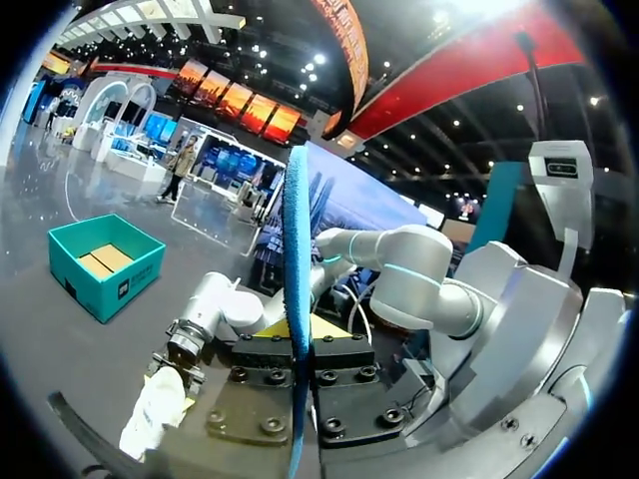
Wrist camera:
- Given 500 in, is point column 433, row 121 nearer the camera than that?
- yes
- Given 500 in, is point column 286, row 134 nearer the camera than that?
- yes
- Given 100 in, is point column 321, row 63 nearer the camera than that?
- no
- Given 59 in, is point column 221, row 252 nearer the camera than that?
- no
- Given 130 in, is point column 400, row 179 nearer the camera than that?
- no
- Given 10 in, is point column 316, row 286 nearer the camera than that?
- no
